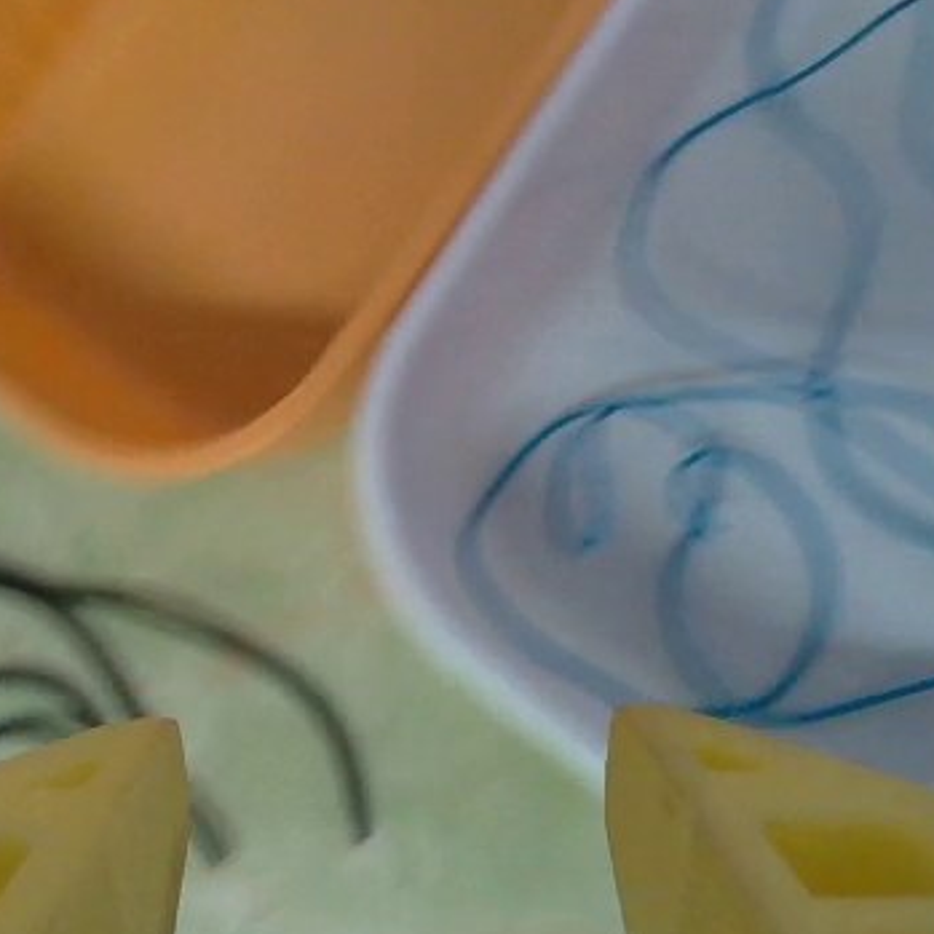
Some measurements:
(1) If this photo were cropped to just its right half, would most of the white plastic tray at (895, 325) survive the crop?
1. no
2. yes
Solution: 2
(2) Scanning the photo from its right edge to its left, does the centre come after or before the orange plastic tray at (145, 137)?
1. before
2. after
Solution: 1
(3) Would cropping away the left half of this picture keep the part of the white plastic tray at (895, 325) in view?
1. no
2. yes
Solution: 2
